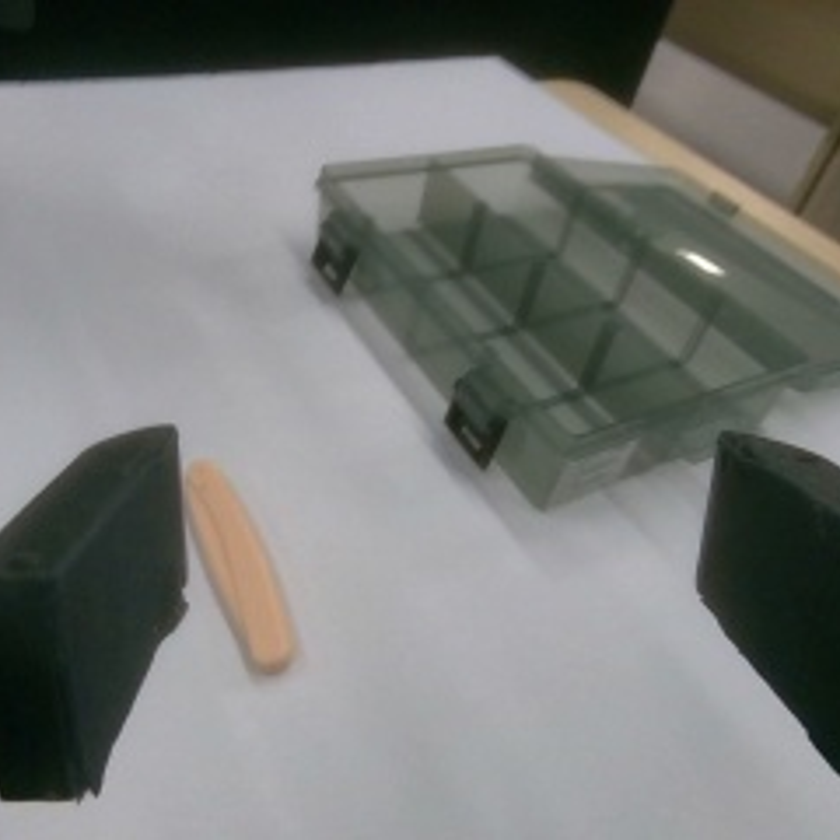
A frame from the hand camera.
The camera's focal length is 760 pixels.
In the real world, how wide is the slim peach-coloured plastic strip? 0.7 inches.
